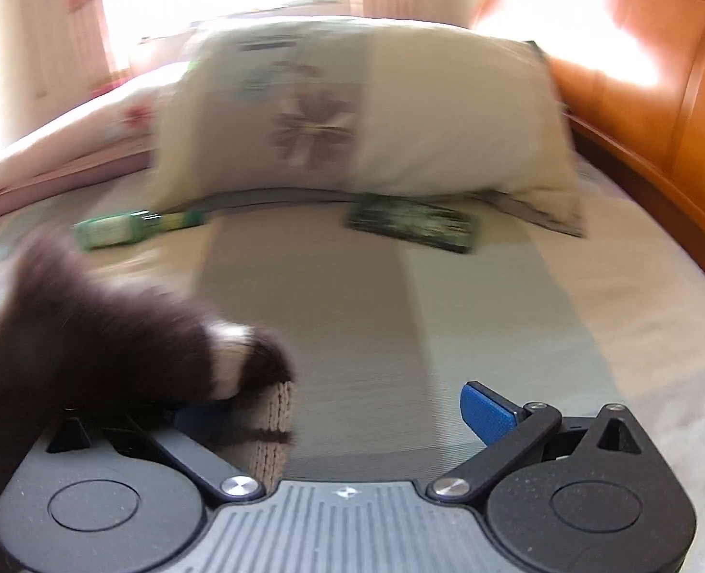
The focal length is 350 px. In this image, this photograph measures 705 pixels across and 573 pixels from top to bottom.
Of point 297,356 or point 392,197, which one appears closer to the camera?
point 297,356

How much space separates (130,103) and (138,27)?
6.606 ft

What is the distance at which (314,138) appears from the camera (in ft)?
1.40

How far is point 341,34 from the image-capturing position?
41.5cm

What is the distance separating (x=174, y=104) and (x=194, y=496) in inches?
21.65

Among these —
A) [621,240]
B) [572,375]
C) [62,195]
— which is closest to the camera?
[572,375]

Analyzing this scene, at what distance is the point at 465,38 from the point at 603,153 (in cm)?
39.1

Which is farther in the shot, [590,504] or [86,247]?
[86,247]

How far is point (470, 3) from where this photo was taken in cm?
135.3

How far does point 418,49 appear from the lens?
40.4cm

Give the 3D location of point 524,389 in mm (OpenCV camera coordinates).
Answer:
(137, 80, 255)

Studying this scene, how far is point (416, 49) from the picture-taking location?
0.40 meters

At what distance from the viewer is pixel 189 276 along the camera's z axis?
1.271 feet

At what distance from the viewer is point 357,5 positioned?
1627 mm

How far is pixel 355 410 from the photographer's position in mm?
255

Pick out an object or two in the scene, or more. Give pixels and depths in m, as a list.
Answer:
- garment [95, 334]: 0.098 m
- dark green packet [412, 221]: 0.426 m

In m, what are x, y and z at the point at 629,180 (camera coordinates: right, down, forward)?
(0.522, -0.206, 0.508)

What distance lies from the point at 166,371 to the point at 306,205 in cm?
39.7
